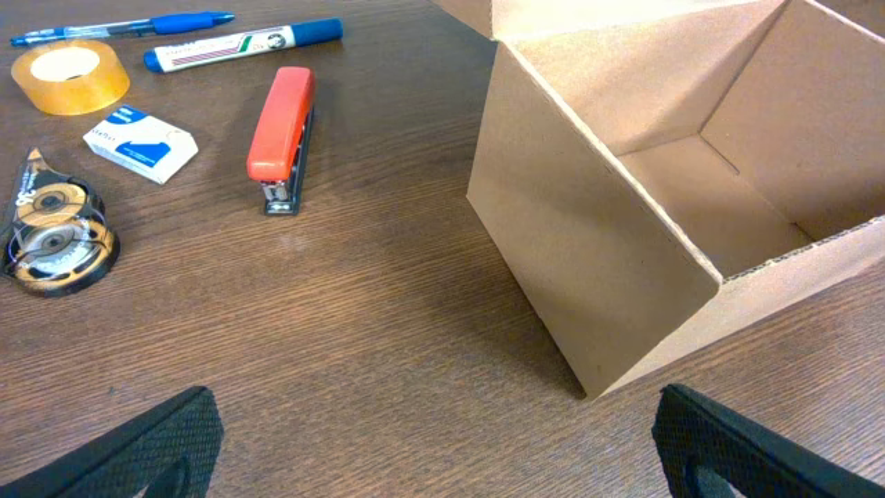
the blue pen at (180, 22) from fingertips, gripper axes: 19.5 cm left; 7.9 cm up; 29.9 cm forward
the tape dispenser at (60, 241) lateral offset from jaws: 18.2 cm left
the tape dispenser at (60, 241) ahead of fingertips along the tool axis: 12.0 cm
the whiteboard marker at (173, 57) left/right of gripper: left
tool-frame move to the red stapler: 8.0 cm left; 1.8 cm up; 14.8 cm forward
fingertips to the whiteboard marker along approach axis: 25.6 cm
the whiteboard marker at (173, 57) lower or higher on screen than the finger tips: higher
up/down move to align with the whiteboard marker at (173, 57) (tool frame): 5.7 cm up
